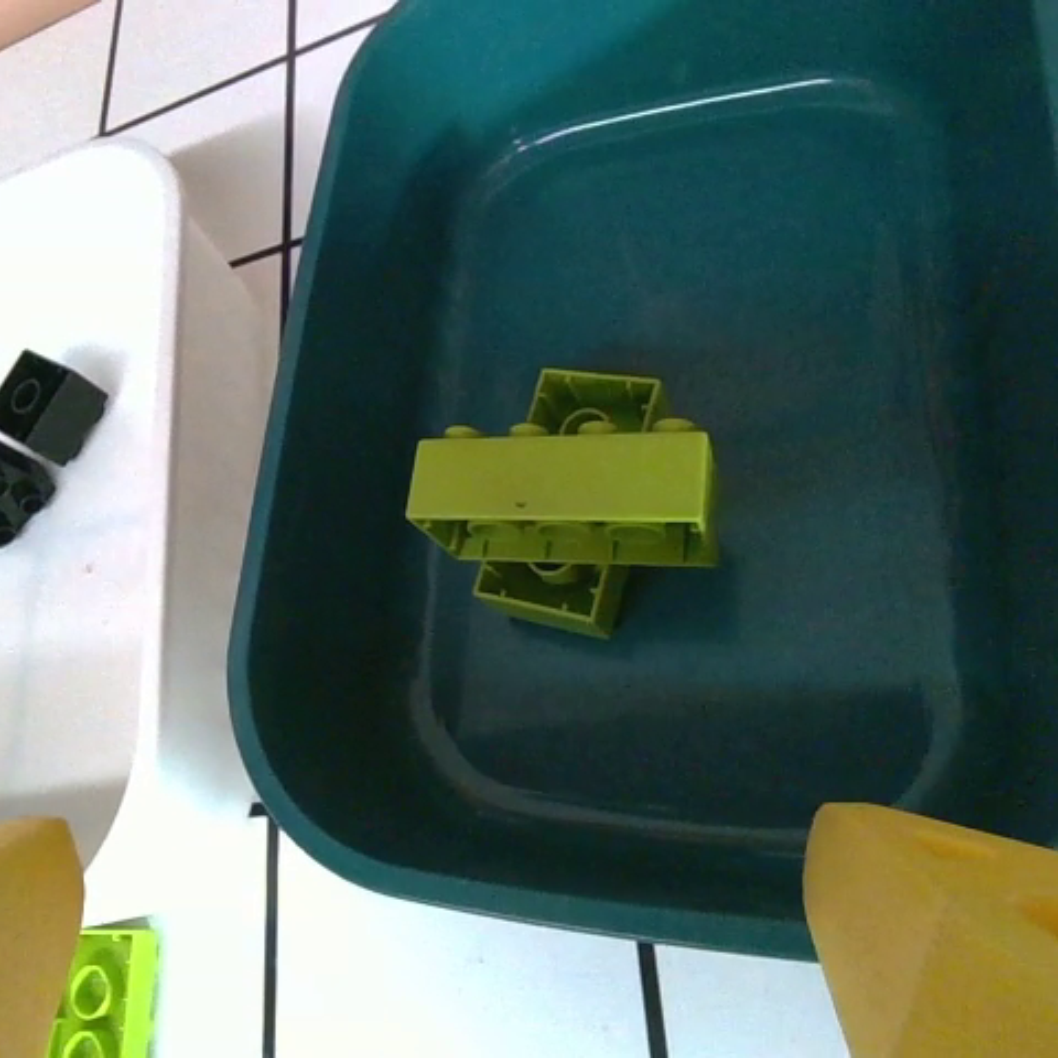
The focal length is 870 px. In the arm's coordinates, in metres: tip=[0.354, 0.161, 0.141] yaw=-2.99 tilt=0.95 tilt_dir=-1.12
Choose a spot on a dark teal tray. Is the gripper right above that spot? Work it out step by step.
Dark teal tray: pixel (353, 331)
Spot straight below the gripper: (585, 885)
Offset right in the picture ≈ -0.053 m
Offset up in the picture ≈ 0.140 m
Picture right, in the arm's axes = (cos(yaw), sin(yaw)) = (cos(-2.99), sin(-2.99)) = (-0.989, -0.151)
Picture up, in the arm's axes = (-sin(yaw), cos(yaw)) = (0.151, -0.989)
Move = offset right × picture right + offset up × picture up = -0.053 × (-0.989, -0.151) + 0.140 × (0.151, -0.989) = (0.074, -0.130) m
New position = tip + move = (0.354, 0.161) + (0.074, -0.130) = (0.428, 0.031) m
Length of the move = √(0.074² + (-0.130)²) = 0.150 m
Lined up (within 0.02 m)? 0.150 ≥ 0.02, so no
